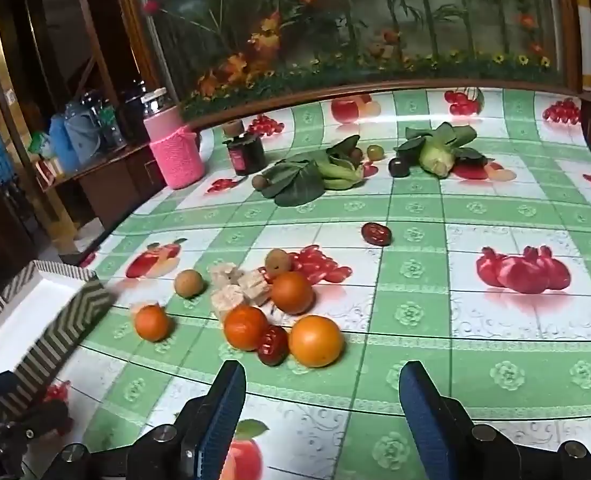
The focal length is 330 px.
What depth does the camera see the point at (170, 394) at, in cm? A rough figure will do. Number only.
21

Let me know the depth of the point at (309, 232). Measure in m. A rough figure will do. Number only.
0.34

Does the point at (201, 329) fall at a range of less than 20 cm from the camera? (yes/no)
No

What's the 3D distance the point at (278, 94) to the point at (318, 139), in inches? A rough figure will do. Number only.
33

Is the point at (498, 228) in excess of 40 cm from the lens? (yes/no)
No

